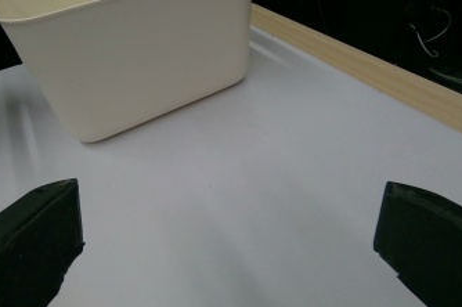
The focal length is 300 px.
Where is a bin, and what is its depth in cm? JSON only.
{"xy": [125, 58], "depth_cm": 29.4}
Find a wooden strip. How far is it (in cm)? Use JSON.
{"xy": [447, 105], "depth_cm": 35.3}
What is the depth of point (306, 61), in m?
0.417
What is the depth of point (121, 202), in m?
0.289
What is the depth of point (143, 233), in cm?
26.3
